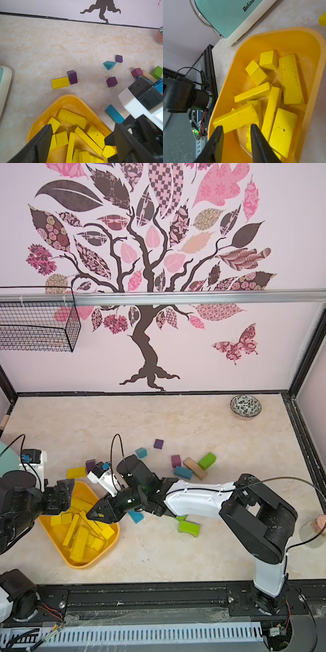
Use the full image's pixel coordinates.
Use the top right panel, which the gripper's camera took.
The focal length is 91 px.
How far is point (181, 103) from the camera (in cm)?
22.8
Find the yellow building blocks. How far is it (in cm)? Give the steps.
Position in the image: (289, 78)
Opposite edges: (286, 55), (294, 103)
Apparent size = √((294 − 286)² + (103 − 55)²) = 49 px
Physical size ≈ 9.0 cm
Distance = focal length × physical size / apparent size = 91 × 9.0 / 49 = 16.7 cm
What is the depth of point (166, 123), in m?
0.550
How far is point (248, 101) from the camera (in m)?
0.212
